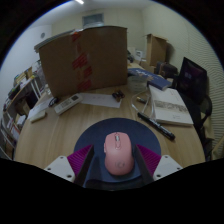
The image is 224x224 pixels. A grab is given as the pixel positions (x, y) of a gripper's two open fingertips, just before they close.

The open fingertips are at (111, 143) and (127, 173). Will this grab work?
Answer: No

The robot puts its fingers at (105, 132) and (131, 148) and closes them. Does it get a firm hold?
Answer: No

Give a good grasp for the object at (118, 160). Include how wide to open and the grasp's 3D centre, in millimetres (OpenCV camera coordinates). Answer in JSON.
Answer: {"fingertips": [[101, 154], [136, 150]], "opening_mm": 83, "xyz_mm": [15, 96, 187]}

